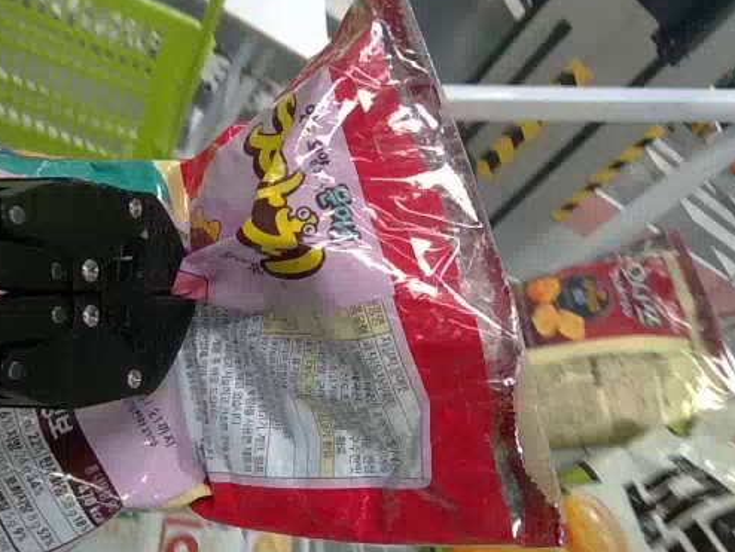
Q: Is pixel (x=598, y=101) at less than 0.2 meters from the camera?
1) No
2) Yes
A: 1) No
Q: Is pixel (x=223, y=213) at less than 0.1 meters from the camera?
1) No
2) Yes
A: 1) No
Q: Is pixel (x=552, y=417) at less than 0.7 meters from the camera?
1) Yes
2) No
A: 1) Yes
